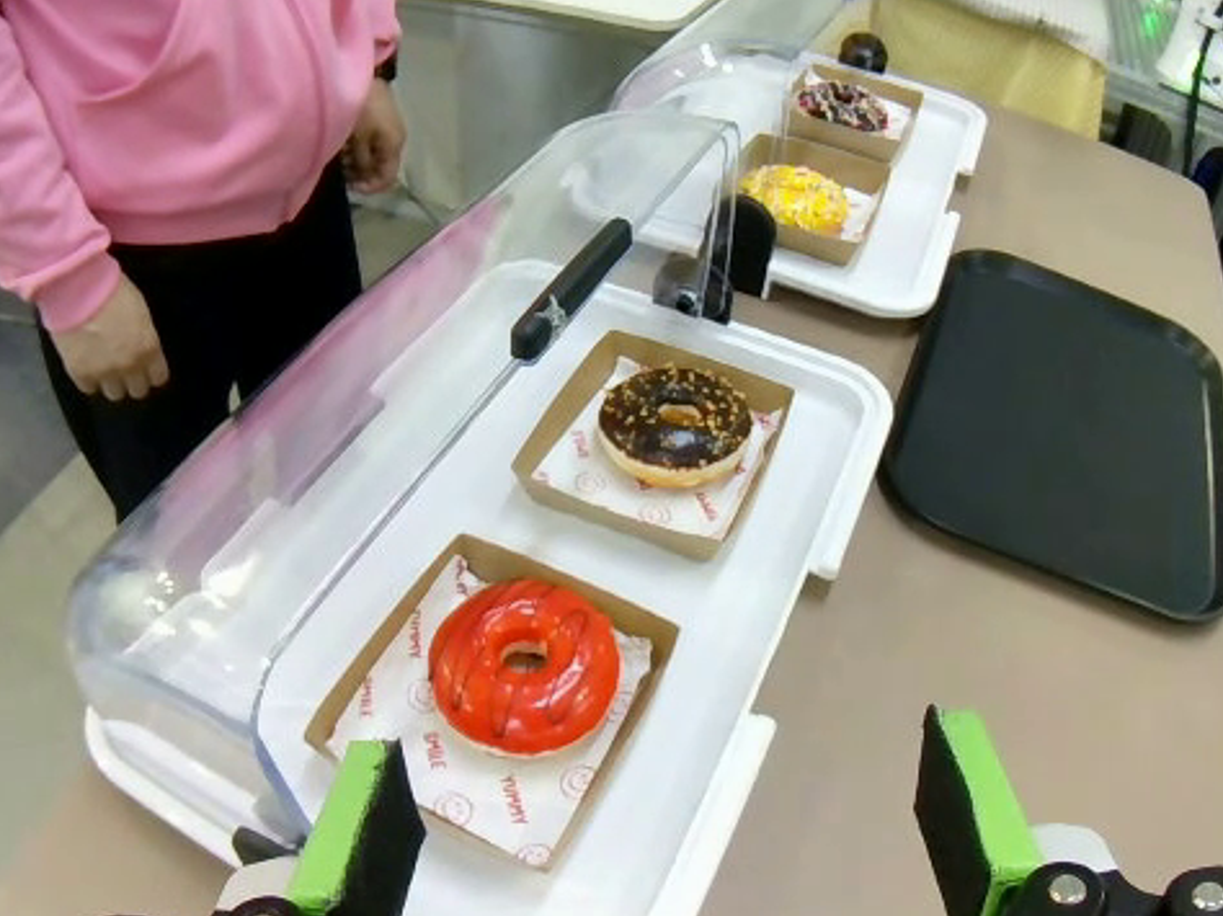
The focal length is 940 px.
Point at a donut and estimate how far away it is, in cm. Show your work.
Location: (522, 659)
Edge pixels: (429, 668), (620, 668)
Apparent size = 620 - 429 = 191 px
True size ≈ 9.3 cm
Depth = focal length · true size / apparent size = 940 · 9.3 / 191 = 45.8 cm
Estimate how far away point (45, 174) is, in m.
0.577
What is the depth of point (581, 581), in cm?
47.7
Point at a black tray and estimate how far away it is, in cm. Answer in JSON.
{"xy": [1061, 439], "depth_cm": 61.6}
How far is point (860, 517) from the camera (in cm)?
55.9
